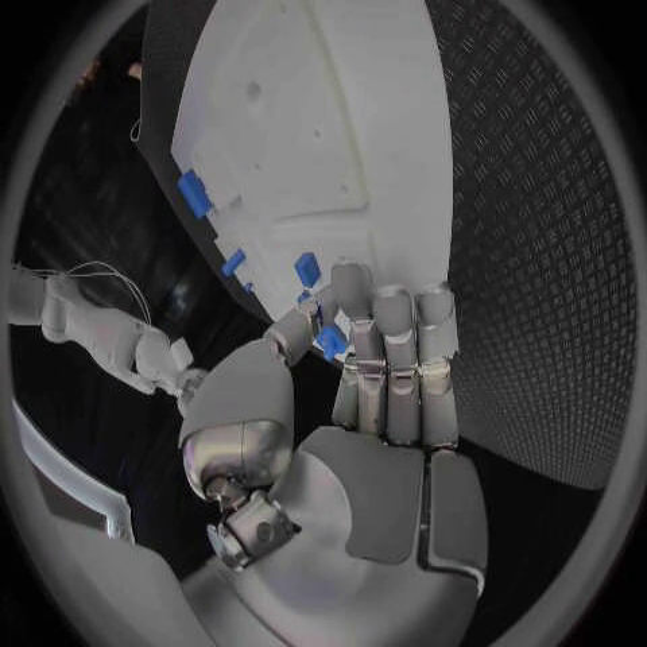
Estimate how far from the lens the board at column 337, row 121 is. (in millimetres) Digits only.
72
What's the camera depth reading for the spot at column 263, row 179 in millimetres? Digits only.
132
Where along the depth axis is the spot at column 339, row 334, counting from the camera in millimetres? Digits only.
237
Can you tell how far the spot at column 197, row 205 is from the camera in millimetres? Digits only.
204
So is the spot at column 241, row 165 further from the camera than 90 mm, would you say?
yes
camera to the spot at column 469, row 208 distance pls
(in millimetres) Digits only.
71
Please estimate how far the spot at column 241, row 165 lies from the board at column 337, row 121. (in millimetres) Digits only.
113
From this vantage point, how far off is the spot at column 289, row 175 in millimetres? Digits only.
115
